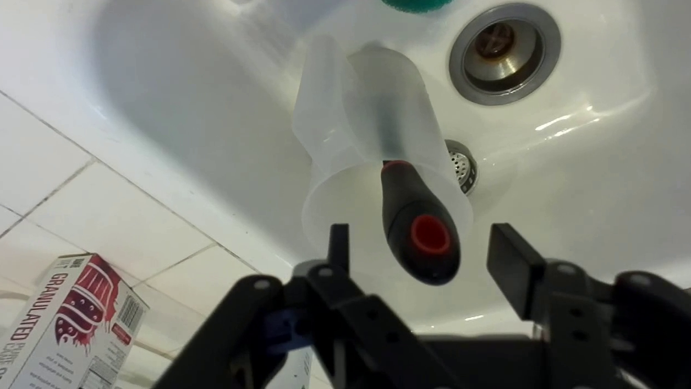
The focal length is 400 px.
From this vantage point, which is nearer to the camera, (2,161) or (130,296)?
(2,161)

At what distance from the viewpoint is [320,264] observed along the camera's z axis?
12.6 cm

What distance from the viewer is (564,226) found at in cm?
41.2

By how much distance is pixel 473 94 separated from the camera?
1.474ft

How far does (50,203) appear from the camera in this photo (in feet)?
1.07

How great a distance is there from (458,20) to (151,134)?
0.30 metres

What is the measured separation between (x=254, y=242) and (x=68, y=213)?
0.495 feet

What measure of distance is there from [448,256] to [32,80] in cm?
26.2

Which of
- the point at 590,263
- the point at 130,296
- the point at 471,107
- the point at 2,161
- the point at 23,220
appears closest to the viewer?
the point at 2,161

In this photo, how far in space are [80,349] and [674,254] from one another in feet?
1.67

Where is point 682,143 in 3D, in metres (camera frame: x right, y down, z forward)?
(0.304, -0.046, 0.362)

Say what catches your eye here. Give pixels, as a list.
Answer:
- jug (423, 129)
- black spatula (402, 188)

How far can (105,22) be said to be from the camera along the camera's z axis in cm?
24.9

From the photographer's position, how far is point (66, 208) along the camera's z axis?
1.075 feet

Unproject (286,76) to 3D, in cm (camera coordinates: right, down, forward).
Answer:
(-6.5, -13.0, 44.5)

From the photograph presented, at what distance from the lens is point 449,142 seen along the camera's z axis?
49.0 cm

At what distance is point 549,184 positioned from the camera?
452 mm

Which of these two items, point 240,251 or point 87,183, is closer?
point 87,183
